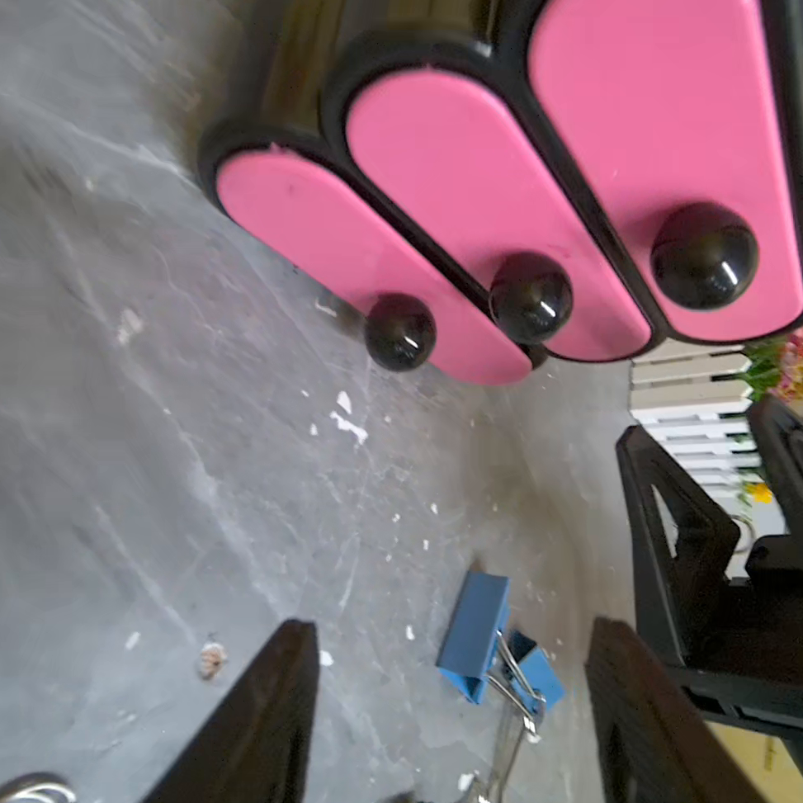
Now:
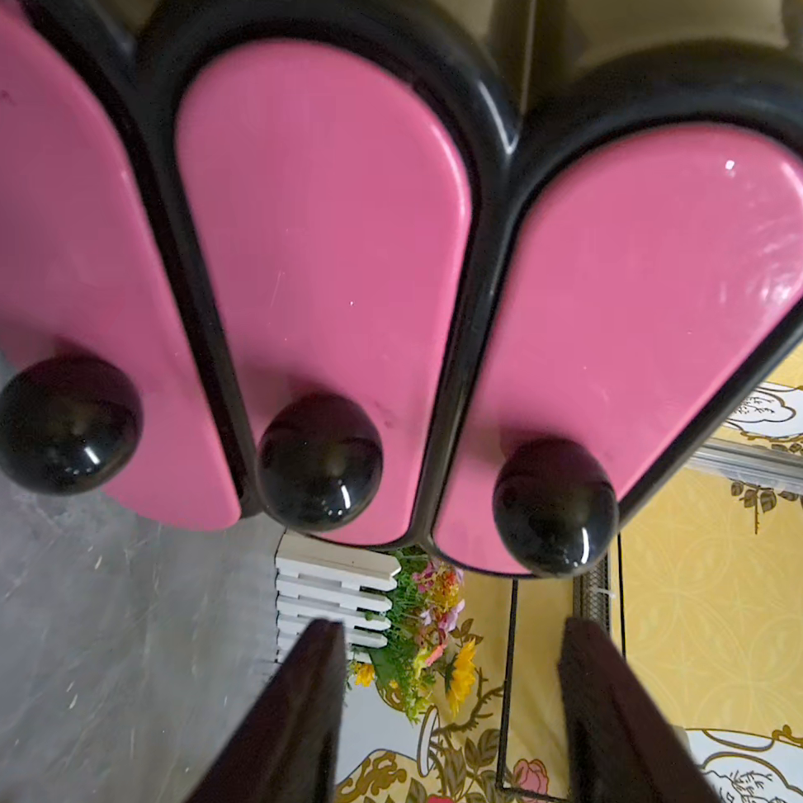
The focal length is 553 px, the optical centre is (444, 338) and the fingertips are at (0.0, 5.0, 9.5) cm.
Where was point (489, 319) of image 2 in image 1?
[570, 158]
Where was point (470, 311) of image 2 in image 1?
[557, 160]
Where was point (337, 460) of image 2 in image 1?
[535, 291]
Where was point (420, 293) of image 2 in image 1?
[517, 169]
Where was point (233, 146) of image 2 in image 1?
[382, 154]
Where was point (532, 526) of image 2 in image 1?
[687, 278]
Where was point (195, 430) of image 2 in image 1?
[467, 314]
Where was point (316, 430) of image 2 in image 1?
[518, 278]
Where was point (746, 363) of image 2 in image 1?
[775, 74]
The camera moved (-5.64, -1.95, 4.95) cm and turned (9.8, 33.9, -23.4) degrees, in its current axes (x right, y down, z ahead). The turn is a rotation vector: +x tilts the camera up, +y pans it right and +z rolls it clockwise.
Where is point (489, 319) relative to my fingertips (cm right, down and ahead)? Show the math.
In image 1: (570, 158)
Lens distortion: small
Without the rotation = (570, 158) rotated by (-9.8, -33.9, 23.4) degrees = (284, 252)
Parallax in x = 284 - 489 = -205 px
Pixels from centre = 284 - 444 = -160 px
Depth = (focal length * move right - pixels from centre * move ahead) / parallax = (553 * (-5.64) - (-160) * 4.95) / (-205) = (-3118.92 - (-792)) / (-205) = -2326.92 / (-205) = 11.4 cm
Right of the camera = (x - centre x) * depth / focal length = (489 - 444) * 11.4 / 553 = 0.9 cm
Down from the camera = (y - centre y) * depth / focal length = (319 - 338) * 11.4 / 553 = -0.4 cm
From the fingertips = (right, down, depth) - fingertips = (0.9, -0.4, 11.4) - (0.0, 5.0, 9.5) = (0.9, -5.4, 1.9) cm
Would the fingertips close on that exact spot? no
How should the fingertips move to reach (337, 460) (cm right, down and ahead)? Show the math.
In image 1: (535, 291)
Lens distortion: small
Without the rotation = (535, 291) rotated by (-9.8, -33.9, 23.4) degrees = (192, 358)
Parallax in x = 192 - 337 = -145 px
Pixels from centre = 192 - 444 = -252 px
Depth = (focal length * move right - pixels from centre * move ahead) / parallax = (553 * (-5.64) - (-252) * 4.95) / (-145) = (-3118.92 - (-1247.4)) / (-145) = -1871.52 / (-145) = 12.9 cm
Right of the camera = (x - centre x) * depth / focal length = (337 - 444) * 12.9 / 553 = -2.5 cm
Down from the camera = (y - centre y) * depth / focal length = (460 - 338) * 12.9 / 553 = 2.8 cm
From the fingertips = (right, down, depth) - fingertips = (-2.5, 2.8, 12.9) - (0.0, 5.0, 9.5) = (-2.5, -2.2, 3.4) cm
Would the fingertips close on that exact spot? no
